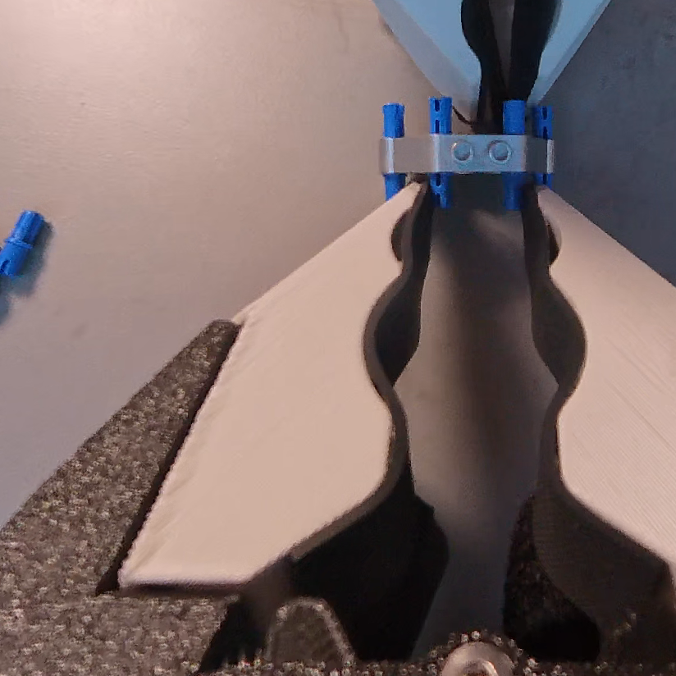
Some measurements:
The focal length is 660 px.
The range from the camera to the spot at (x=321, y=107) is 16.8 cm.
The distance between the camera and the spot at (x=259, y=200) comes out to 16.7 cm.
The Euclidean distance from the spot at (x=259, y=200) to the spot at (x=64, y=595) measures 11.2 cm.
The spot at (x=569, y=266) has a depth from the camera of 10.2 cm.
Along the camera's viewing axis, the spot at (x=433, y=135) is 13.3 cm out.
